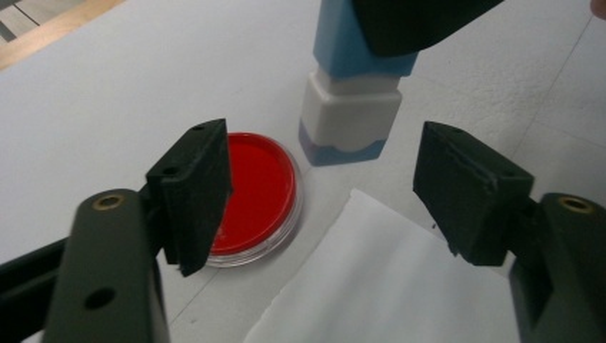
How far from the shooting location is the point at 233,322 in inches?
5.78

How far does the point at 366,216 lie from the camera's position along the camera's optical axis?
0.555 feet

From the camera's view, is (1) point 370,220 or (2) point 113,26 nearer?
(1) point 370,220

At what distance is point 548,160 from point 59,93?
358mm

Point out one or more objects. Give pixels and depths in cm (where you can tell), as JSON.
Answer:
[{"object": "stamp", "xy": [350, 107]}, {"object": "round red dish", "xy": [257, 186], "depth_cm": 17.2}]

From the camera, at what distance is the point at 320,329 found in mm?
141

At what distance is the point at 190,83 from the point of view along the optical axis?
246 mm

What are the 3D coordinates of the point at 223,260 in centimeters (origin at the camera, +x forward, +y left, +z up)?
(15.4, 4.0, -4.4)

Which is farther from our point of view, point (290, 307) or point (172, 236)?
point (290, 307)

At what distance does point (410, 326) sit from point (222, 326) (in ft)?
0.286

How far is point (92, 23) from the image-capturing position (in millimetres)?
314

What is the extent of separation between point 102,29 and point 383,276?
1.128 ft

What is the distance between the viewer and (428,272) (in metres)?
0.150

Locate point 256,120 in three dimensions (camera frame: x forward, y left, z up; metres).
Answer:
(0.216, 0.032, 0.036)

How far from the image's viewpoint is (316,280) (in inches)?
6.04

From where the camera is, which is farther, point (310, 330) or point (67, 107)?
point (67, 107)

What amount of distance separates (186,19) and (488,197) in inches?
12.41

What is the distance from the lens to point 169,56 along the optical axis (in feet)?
0.880
